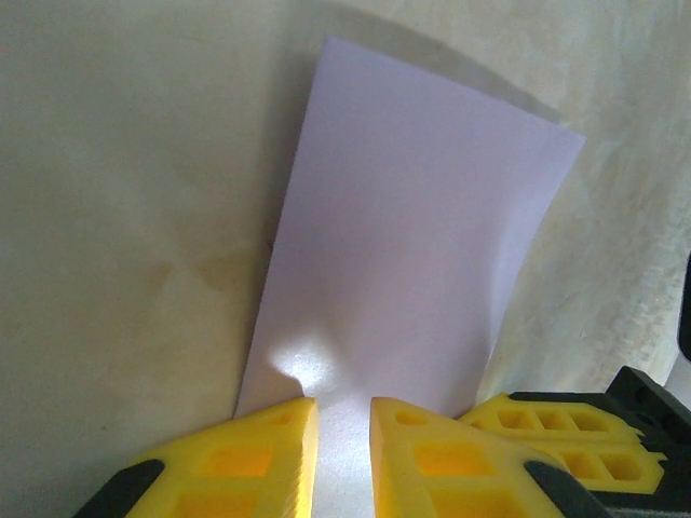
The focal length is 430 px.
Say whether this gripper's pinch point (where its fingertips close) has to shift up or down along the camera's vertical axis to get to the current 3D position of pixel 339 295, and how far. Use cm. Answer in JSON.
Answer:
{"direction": "up", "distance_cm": 2.8}

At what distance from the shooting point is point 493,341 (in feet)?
0.48

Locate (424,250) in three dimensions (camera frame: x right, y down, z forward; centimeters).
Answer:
(2.1, -0.3, 10.2)

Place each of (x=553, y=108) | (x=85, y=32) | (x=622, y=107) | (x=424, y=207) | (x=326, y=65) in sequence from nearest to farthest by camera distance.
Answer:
(x=85, y=32), (x=326, y=65), (x=424, y=207), (x=553, y=108), (x=622, y=107)

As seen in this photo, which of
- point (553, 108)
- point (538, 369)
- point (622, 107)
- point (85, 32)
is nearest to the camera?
point (85, 32)

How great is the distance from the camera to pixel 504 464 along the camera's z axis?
64mm

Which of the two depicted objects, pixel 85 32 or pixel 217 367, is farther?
pixel 217 367

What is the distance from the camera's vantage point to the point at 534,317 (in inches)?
6.46

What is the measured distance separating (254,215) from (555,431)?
4.82 inches

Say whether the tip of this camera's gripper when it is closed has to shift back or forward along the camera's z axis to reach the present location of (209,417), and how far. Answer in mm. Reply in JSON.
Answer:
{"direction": "back", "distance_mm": 18}

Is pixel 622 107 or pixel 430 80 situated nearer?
pixel 430 80

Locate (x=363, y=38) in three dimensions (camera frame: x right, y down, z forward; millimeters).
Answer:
(4, -37, 70)

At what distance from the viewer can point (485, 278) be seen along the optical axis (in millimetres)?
126

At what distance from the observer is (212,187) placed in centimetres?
6.2

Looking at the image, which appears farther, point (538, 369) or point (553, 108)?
point (538, 369)

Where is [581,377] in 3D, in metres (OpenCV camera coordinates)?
(0.141, 0.066, 0.244)

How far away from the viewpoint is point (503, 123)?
0.10 metres

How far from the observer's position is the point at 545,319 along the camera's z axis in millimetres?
172

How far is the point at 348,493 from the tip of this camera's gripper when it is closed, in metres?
0.04

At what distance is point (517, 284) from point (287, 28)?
11.4 cm

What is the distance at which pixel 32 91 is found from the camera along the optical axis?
0.149 ft

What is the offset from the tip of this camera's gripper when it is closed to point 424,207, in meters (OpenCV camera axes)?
(0.019, -0.047, 0.002)

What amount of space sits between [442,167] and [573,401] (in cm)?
10.7

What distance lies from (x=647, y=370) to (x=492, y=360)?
357 millimetres

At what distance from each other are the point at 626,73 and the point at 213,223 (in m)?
0.15

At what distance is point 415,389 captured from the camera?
12.1 centimetres

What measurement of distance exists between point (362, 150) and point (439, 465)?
5.8 cm
